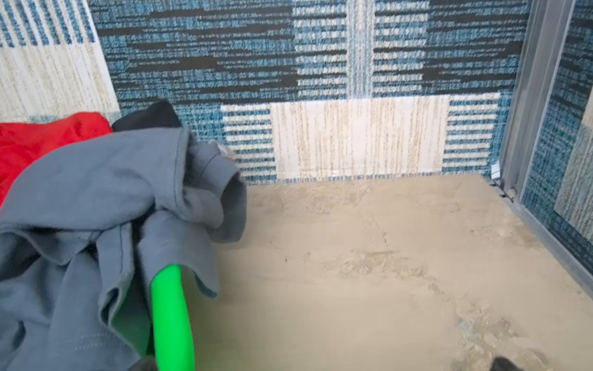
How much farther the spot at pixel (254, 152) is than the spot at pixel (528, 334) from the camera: 0.264 m.
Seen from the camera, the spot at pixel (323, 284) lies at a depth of 0.319 m.
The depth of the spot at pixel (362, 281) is 0.315 m.
